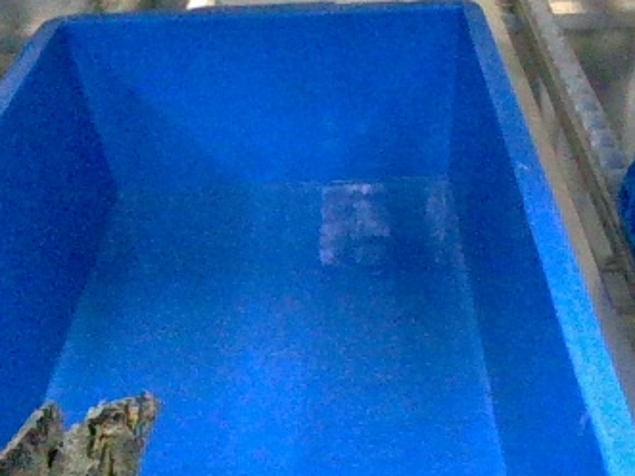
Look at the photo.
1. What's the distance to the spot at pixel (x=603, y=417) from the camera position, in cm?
About 31.1cm.
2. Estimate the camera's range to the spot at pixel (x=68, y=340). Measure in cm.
That's 60.9cm.
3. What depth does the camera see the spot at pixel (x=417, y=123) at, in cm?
72.4cm from the camera.
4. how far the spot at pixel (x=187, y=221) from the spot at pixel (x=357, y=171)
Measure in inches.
approx 6.7in
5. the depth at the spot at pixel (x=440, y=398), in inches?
21.0in from the camera.
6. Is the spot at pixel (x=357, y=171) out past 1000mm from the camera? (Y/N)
N.
